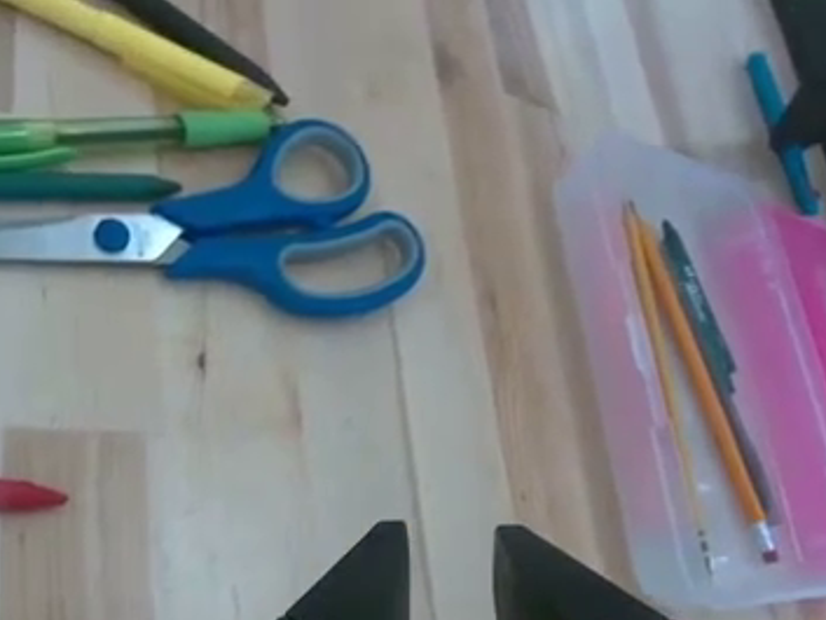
gripper has to go left to reach the green pen @ (12, 143)?
Answer: yes
Move the jaws to point at the yellow marker @ (209, 87): how far each way, in m?
Answer: 0.071 m to the left and 0.071 m up
Tell me how much farther the gripper must advance to line up with the green pen @ (12, 143). I need it in m.
Answer: approximately 0.136 m
In image space from the wrist cam, does the gripper go up or down toward the green pen @ (12, 143)?
Answer: up
What's the approach-axis offset to the yellow marker @ (209, 87) from the fingertips, in m?
Answer: approximately 0.192 m
